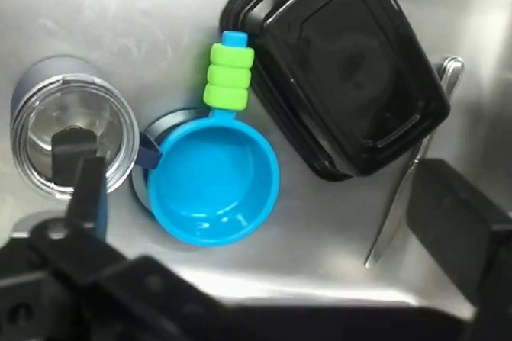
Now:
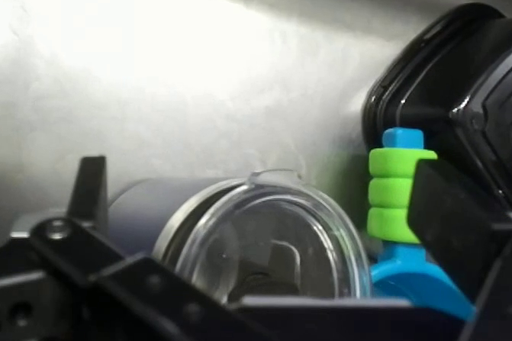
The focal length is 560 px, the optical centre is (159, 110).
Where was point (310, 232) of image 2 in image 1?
[108, 105]
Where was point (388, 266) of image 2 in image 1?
[203, 122]
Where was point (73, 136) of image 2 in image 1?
[4, 26]
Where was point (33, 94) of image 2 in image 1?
out of view
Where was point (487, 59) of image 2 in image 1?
out of view
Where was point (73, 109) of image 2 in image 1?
[4, 9]
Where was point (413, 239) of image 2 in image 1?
[224, 106]
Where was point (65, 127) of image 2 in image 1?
out of view
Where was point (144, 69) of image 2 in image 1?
out of view
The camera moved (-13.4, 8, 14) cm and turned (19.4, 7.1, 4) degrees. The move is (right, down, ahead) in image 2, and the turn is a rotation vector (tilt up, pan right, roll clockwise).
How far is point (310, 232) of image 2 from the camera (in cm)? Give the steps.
Same point in image 1: (108, 105)
Lens distortion: small
With the camera's turn undone = (108, 105) rotated by (-19.4, -7.1, -4) degrees = (38, 310)
Shift in x = 38 - 310 = -272 px
Pixels from centre = 38 - 159 = -121 px
Depth = (focal length * move right - pixels from centre * move ahead) / shift = (560 * (-13.4) - (-121) * 14) / (-272) = (-7504 - (-1694)) / (-272) = -5810 / (-272) = 21.4 cm
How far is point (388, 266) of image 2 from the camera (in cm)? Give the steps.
Same point in image 1: (203, 122)
Lens distortion: small
With the camera's turn undone = (203, 122) rotated by (-19.4, -7.1, -4) degrees = (141, 320)
Shift in x = 141 - 388 = -247 px
Pixels from centre = 141 - 159 = -18 px
Depth = (focal length * move right - pixels from centre * move ahead) / shift = (560 * (-13.4) - (-18) * 14) / (-247) = (-7504 - (-252)) / (-247) = -7252 / (-247) = 29.4 cm
